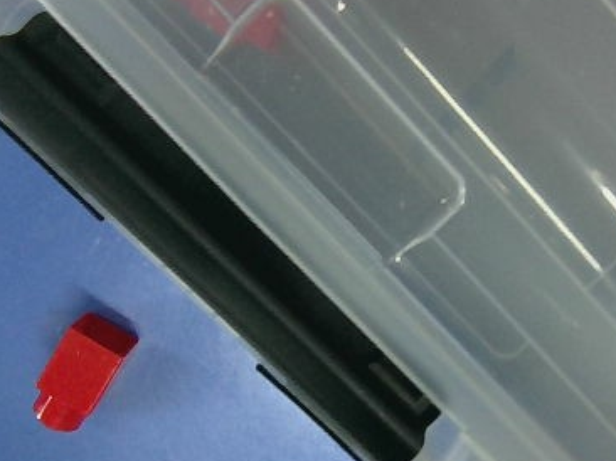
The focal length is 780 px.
What's the camera depth reading for the point at (443, 21) in centimetres? Return JSON. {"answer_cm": 39.2}
Depth reading at the point at (167, 384) in centimetres? Return JSON. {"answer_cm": 42.9}
Camera distance of the point at (81, 216) in centimetres? Return JSON. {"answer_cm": 41.6}
